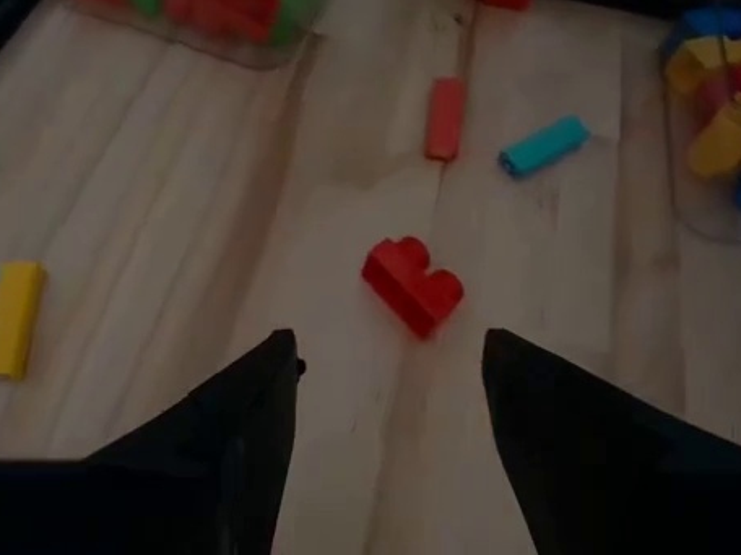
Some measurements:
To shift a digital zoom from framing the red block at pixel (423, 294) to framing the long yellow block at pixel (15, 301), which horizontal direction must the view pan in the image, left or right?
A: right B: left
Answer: B: left
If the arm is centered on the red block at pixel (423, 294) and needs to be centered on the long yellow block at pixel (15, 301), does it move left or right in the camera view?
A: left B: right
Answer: A: left
